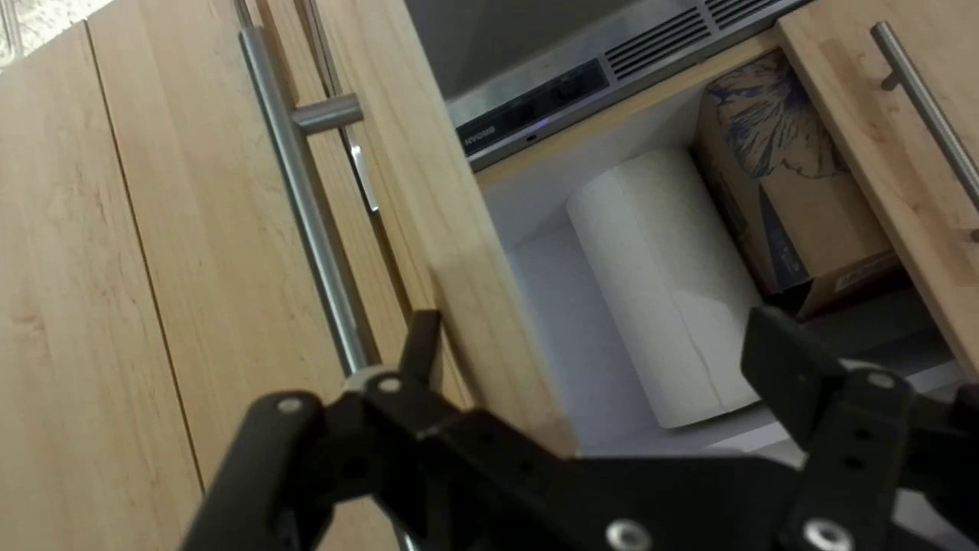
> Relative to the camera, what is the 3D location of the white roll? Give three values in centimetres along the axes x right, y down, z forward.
(18.4, -1.0, 59.1)
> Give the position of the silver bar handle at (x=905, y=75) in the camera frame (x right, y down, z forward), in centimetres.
(29.4, -14.3, 40.1)
